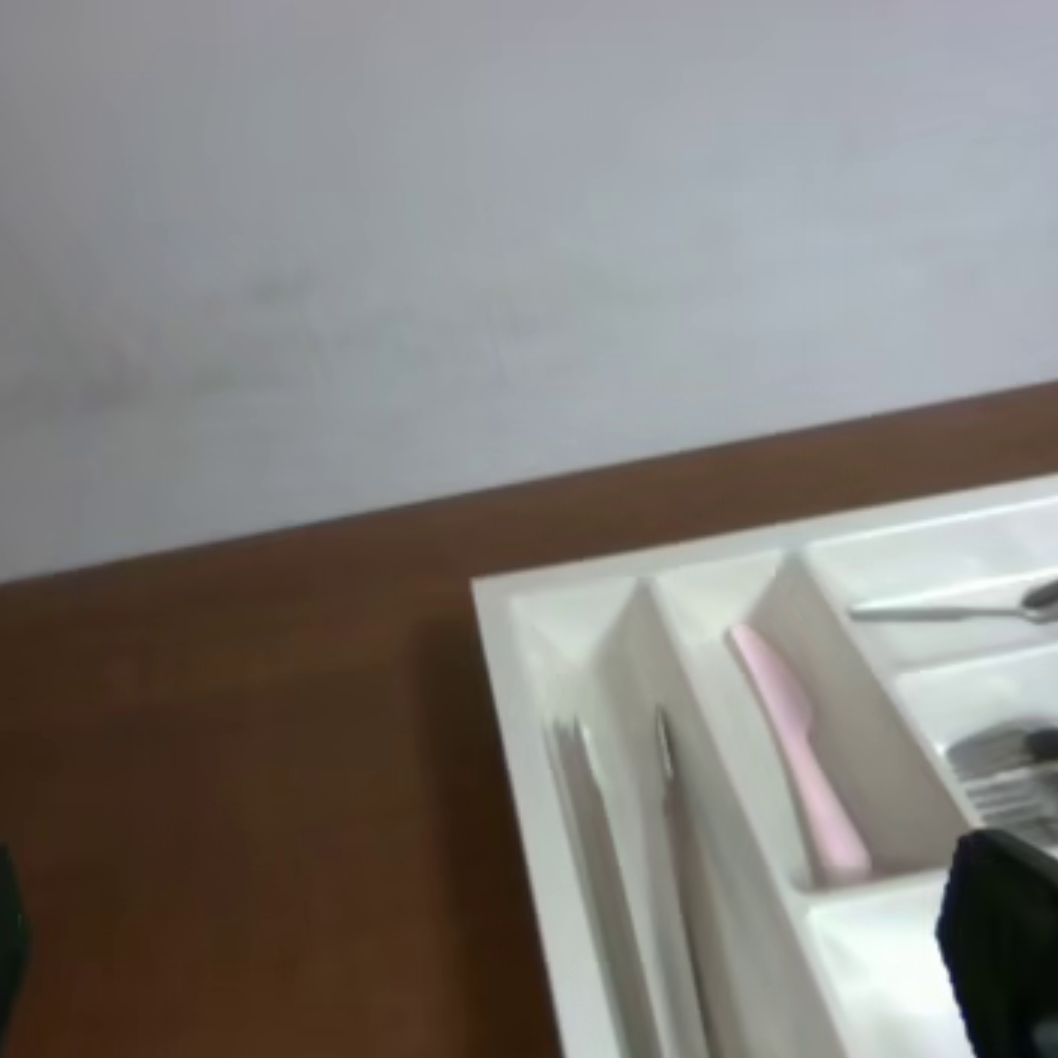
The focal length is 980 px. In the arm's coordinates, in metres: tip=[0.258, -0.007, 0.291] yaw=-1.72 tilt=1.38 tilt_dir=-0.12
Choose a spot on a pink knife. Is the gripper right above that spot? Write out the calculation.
Pink knife: pixel (843, 858)
Spot straight below the gripper: below the image
Offset right in the image ≈ 0.119 m
Offset up in the image ≈ 0.199 m
Image right, in the arm's axes = (cos(yaw), sin(yaw)) = (cos(-1.72), sin(-1.72)) = (-0.149, -0.989)
Image up, in the arm's axes = (-sin(yaw), cos(yaw)) = (0.989, -0.149)
Move = offset right · image right + offset up · image up = 0.119 · (-0.149, -0.989) + 0.199 · (0.989, -0.149) = (0.179, -0.147) m
Target = tip + move = (0.258, -0.007) + (0.179, -0.147) = (0.437, -0.154) m
Distance to move = √(0.179² + (-0.147)²) = 0.232 m
Lined up (within 0.02 m)? 0.232 ≥ 0.02, so no
